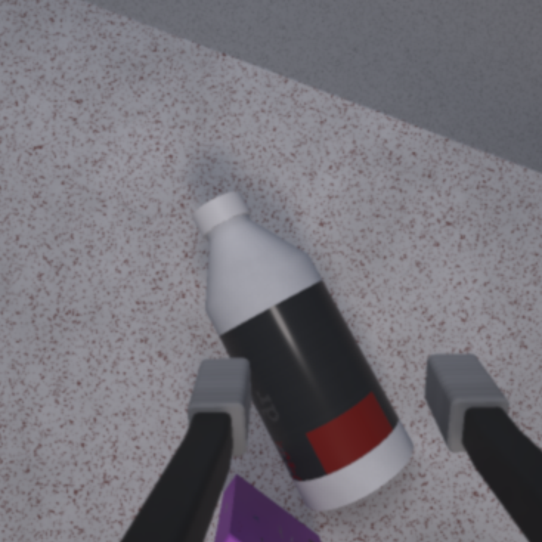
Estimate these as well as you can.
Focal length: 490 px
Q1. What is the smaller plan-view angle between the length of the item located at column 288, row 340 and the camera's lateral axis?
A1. 62°.

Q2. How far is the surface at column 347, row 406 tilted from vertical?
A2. 75°.

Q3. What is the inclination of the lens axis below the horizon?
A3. 84°.

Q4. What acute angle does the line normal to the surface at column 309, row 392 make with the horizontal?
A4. 82°.

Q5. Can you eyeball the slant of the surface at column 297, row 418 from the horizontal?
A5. 28°.

